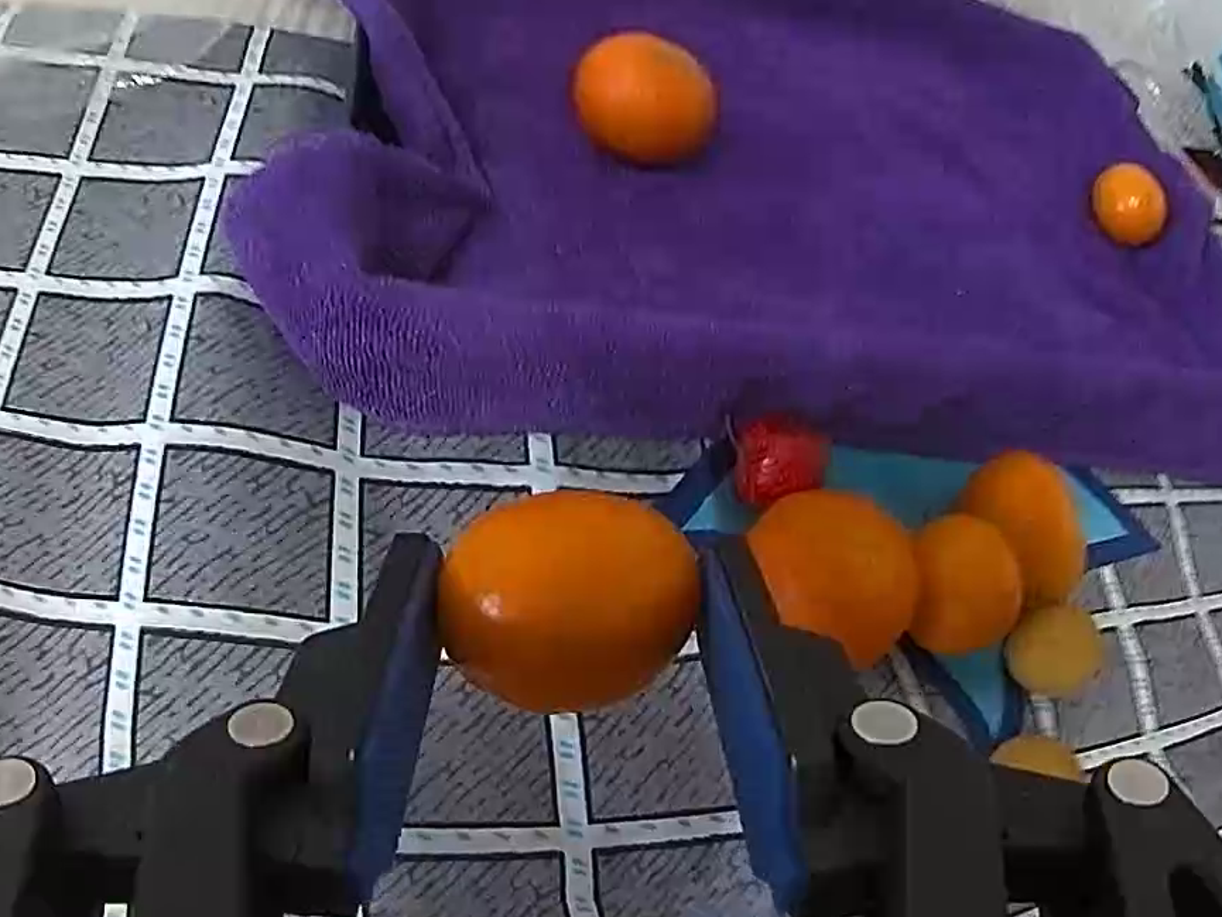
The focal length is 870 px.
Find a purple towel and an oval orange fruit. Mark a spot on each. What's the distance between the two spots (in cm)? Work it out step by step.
Purple towel: pixel (883, 260), depth ≈ 25.5 cm
Oval orange fruit: pixel (570, 598), depth ≈ 10.3 cm
Difference in the image plane ≈ 11.2 cm
Depth difference = 25.5 - 10.3 = 15.2 cm
Total distance = sqrt(difference in the image plane^2 + depth difference^2) = sqrt(11.2^2 + 15.2^2) = 18.9 cm
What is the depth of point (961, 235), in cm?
27.5
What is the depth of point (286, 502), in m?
0.168
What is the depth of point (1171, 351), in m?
0.269
